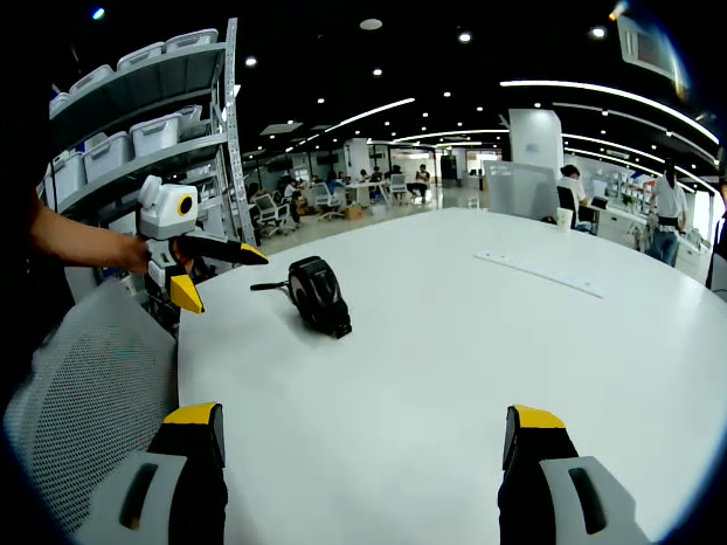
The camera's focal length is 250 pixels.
- So how much further back is the power strip at (538,273) than the tape at (318,295), then? Answer in centimetres.
- The power strip at (538,273) sits 10.4 cm further back.
- I need to know which is nearer the camera, point (537,154) or point (568,358).
- That's point (568,358).
- depth from camera for point (168,393)
Answer in centimetres.
- It's about 22.0 cm away.
- Guess how far point (235,368) is from the lens. Answer in centimetres.
- Point (235,368) sits about 24.9 cm away.
- Which of these two is further from the camera: point (235,453), point (253,157)?
- It would be point (253,157).
